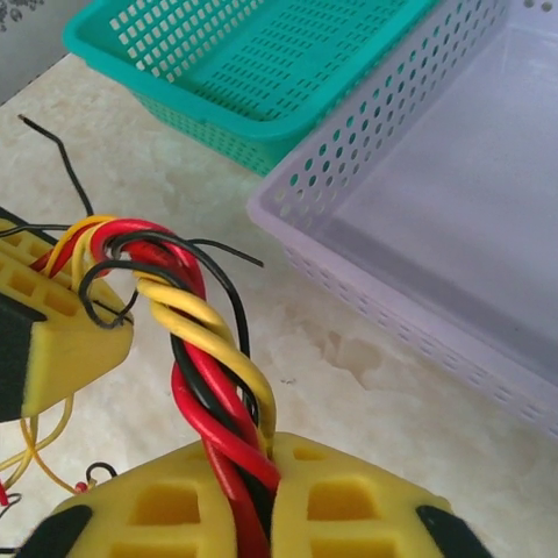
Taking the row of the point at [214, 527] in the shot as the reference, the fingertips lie above it.
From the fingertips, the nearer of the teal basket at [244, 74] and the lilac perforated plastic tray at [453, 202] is the lilac perforated plastic tray.
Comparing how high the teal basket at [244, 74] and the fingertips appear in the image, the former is higher.
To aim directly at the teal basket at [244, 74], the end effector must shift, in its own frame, up.
